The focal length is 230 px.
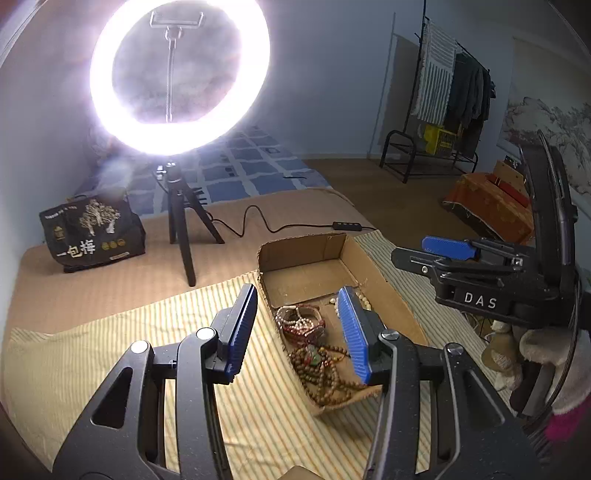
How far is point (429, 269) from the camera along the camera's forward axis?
143 mm

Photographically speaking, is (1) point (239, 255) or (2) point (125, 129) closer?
(2) point (125, 129)

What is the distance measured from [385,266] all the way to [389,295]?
0.123 m

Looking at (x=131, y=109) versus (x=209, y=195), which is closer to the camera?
(x=131, y=109)

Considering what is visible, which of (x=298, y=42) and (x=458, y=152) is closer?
(x=298, y=42)

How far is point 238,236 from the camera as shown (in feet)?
1.552

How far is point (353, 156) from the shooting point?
200.7 cm

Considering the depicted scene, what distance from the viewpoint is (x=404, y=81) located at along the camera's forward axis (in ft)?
5.439

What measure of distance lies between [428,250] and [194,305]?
33.2 cm

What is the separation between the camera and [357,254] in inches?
15.06

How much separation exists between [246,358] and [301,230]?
1.011ft

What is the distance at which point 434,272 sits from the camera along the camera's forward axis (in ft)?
0.428

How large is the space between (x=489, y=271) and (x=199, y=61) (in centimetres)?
34.8

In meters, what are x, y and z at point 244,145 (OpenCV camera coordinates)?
(-0.253, -0.431, 1.043)

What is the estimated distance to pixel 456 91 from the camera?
1384mm

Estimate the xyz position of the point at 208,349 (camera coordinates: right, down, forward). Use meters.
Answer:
(-0.032, 0.043, 0.072)

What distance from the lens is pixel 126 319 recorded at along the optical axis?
0.270 m

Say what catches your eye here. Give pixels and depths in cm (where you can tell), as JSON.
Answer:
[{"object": "ring light", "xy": [181, 74]}, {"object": "beads", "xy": [325, 373], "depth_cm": 24.8}]
